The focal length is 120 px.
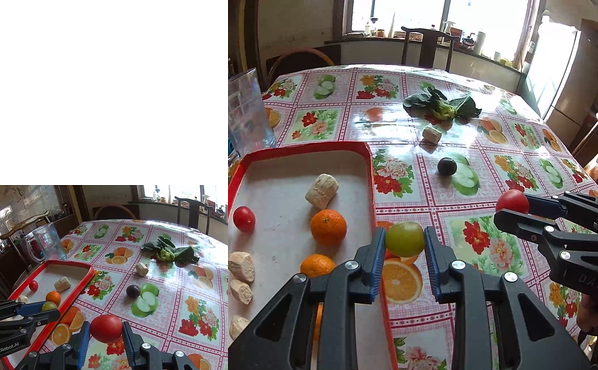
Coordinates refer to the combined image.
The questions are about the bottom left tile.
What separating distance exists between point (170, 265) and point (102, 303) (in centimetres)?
20.3

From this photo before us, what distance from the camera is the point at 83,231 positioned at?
0.470m

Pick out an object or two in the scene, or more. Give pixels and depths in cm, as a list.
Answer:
- glossy red tomato [106,328]: 9.8 cm

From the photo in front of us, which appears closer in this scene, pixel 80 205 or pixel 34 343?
pixel 34 343

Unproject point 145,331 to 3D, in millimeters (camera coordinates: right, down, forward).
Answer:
(53, 86, 168)

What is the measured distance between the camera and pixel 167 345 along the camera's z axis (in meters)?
0.143

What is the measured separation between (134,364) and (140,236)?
15.59 inches

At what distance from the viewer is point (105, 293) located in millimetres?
243

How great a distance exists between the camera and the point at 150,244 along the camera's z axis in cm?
34.4

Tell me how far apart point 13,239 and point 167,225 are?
57.94 inches

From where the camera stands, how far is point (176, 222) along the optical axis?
1168mm

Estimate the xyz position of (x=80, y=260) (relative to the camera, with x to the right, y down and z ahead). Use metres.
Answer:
(-0.109, -0.058, 0.368)

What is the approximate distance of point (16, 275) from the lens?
0.936 meters

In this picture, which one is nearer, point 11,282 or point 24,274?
point 24,274

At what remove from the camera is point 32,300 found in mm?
255

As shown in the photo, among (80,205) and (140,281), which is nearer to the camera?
(140,281)

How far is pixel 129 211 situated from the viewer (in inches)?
57.01
